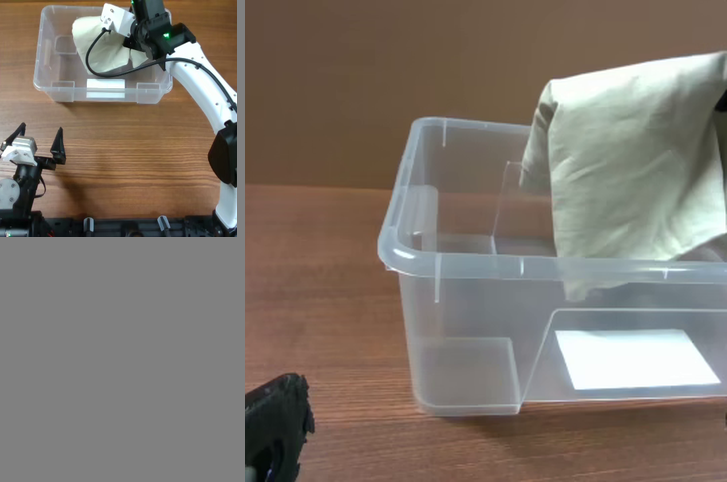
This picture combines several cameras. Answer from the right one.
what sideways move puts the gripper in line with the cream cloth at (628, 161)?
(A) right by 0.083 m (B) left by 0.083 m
A
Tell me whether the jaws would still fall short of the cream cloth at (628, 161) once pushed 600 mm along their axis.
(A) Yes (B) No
B
